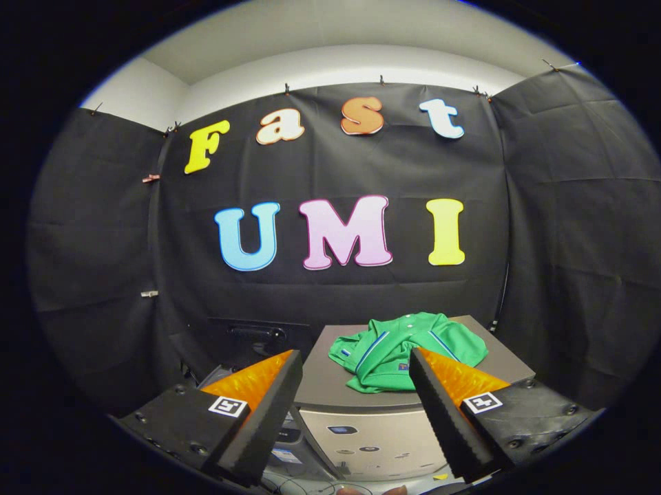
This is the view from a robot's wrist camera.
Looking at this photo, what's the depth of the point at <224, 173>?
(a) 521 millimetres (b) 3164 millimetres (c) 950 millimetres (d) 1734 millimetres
c
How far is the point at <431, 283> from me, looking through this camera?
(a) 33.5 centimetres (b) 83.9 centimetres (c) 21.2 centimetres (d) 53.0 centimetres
b
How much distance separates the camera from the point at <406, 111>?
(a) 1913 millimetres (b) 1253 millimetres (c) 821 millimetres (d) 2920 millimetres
c
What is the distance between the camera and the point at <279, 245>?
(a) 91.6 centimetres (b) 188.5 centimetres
a
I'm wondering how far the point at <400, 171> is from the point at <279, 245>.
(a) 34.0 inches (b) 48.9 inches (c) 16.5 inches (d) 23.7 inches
d
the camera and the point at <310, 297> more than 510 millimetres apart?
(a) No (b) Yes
b
